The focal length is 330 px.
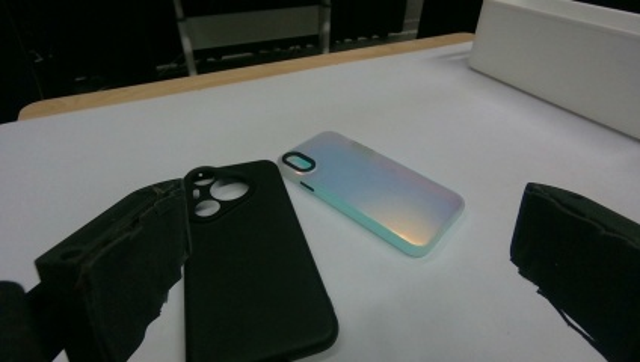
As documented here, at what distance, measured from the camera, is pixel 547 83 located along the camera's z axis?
39.7 centimetres

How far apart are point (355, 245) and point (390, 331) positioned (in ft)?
0.20

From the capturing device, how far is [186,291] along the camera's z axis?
0.596ft

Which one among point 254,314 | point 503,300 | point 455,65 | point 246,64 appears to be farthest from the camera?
point 246,64

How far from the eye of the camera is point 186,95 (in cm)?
38.5

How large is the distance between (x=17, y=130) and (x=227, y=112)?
19.9 cm

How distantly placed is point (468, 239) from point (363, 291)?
9.1 cm

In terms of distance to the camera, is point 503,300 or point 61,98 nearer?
point 503,300

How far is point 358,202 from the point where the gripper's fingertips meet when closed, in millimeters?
138

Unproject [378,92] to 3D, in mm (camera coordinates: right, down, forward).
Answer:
(75, -111, 410)

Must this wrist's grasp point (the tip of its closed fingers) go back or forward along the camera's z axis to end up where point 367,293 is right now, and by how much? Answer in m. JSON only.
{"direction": "forward", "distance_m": 0.082}

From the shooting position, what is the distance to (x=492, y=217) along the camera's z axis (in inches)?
9.76

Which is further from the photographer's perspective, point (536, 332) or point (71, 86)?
point (71, 86)

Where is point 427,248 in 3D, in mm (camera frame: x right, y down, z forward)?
(73, 45, 219)

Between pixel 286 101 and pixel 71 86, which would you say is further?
pixel 71 86

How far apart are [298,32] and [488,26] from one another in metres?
1.50

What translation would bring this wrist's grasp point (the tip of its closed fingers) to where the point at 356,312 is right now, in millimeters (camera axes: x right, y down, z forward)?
(11, 68, 72)

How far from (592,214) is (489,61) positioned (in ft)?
1.49

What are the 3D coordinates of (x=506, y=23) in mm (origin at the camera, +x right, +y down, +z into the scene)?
(239, -201, 413)

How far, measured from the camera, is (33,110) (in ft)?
1.27

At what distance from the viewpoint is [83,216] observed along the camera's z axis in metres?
0.23

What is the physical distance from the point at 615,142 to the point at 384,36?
7.950 ft

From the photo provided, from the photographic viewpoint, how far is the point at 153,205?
7.2 centimetres

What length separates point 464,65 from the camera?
496 millimetres

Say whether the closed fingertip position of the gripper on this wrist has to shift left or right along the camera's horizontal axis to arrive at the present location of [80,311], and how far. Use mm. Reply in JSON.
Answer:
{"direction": "left", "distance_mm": 51}

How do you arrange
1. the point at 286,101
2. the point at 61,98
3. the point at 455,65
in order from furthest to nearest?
the point at 455,65 → the point at 61,98 → the point at 286,101

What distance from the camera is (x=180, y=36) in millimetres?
1520
